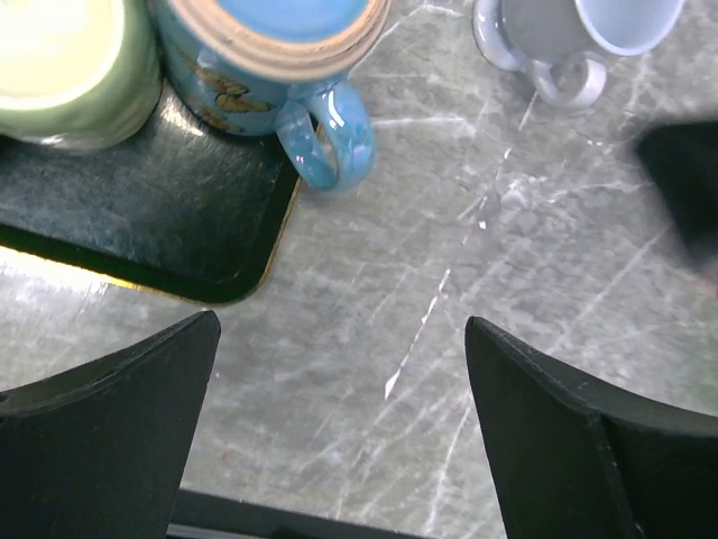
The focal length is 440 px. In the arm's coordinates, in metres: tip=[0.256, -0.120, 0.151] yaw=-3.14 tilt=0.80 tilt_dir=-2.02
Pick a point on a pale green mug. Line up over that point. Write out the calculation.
Pale green mug: at (56, 56)
Spot straight below the gripper: (265, 268)
Error right in the image ~ -0.083 m
Error up in the image ~ 0.088 m
Image right, in the arm's axes = (cos(yaw), sin(yaw)) = (cos(-3.14), sin(-3.14)) = (-1.000, -0.002)
Image up, in the arm's axes = (-sin(yaw), cos(yaw)) = (0.002, -1.000)
Move = error right * image right + error up * image up = -0.083 * (-1.000, -0.002) + 0.088 * (0.002, -1.000) = (0.083, -0.088) m
Target = tip + move = (0.256, -0.120) + (0.083, -0.088) = (0.339, -0.208) m
Length of the move = sqrt(0.083**2 + (-0.088)**2) = 0.121 m
Lined up before moving (within 0.02 m)? 0.121 >= 0.02, so no
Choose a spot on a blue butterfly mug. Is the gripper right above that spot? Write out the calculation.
Blue butterfly mug: at (269, 45)
Spot straight below the gripper: (265, 268)
Error right in the image ~ -0.018 m
Error up in the image ~ 0.091 m
Image right, in the arm's axes = (cos(yaw), sin(yaw)) = (cos(-3.14), sin(-3.14)) = (-1.000, -0.002)
Image up, in the arm's axes = (-sin(yaw), cos(yaw)) = (0.002, -1.000)
Move = error right * image right + error up * image up = -0.018 * (-1.000, -0.002) + 0.091 * (0.002, -1.000) = (0.018, -0.091) m
Target = tip + move = (0.256, -0.120) + (0.018, -0.091) = (0.274, -0.211) m
Length of the move = sqrt(0.018**2 + (-0.091)**2) = 0.093 m
Lined up (within 0.02 m)? 0.093 >= 0.02, so no
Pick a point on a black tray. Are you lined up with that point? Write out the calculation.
Black tray: at (146, 225)
Spot straight below the gripper: (265, 268)
Error right in the image ~ -0.063 m
Error up in the image ~ 0.024 m
Image right, in the arm's axes = (cos(yaw), sin(yaw)) = (cos(-3.14), sin(-3.14)) = (-1.000, -0.002)
Image up, in the arm's axes = (-sin(yaw), cos(yaw)) = (0.002, -1.000)
Move = error right * image right + error up * image up = -0.063 * (-1.000, -0.002) + 0.024 * (0.002, -1.000) = (0.063, -0.024) m
Target = tip + move = (0.256, -0.120) + (0.063, -0.024) = (0.319, -0.144) m
Length of the move = sqrt(0.063**2 + (-0.024)**2) = 0.067 m
Lined up (within 0.02 m)? 0.067 >= 0.02, so no
